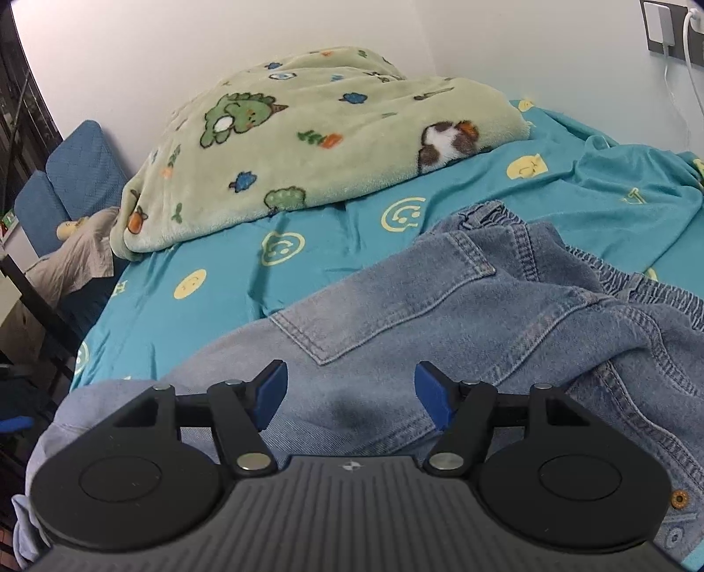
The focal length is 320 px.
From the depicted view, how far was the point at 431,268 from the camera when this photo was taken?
0.21 metres

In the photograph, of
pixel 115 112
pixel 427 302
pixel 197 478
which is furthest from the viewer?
pixel 115 112

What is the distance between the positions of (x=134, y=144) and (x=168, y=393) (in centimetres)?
132.4

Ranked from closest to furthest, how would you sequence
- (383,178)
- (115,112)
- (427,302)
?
(427,302), (383,178), (115,112)

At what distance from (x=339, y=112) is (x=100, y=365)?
1.982ft

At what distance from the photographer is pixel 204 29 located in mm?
781

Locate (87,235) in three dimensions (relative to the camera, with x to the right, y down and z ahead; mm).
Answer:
(-798, -149, 738)

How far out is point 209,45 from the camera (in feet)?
2.71

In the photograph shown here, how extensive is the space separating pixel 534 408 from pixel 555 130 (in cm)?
58.9

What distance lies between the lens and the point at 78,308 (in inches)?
32.31

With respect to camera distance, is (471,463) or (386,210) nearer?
(471,463)

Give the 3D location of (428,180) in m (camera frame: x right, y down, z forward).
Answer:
(0.104, -0.147, 0.437)

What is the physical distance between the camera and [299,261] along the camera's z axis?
40.9cm

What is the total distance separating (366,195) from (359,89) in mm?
305

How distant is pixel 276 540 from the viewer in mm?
36

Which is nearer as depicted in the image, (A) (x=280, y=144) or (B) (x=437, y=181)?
(B) (x=437, y=181)

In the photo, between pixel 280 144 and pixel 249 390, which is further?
pixel 280 144

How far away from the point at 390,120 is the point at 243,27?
0.81 metres

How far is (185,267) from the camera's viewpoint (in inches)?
20.39

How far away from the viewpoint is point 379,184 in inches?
18.43

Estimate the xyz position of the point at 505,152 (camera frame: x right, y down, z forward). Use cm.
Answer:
(21.7, -18.9, 40.6)

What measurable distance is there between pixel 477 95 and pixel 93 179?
1307 mm

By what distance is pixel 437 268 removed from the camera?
212 millimetres
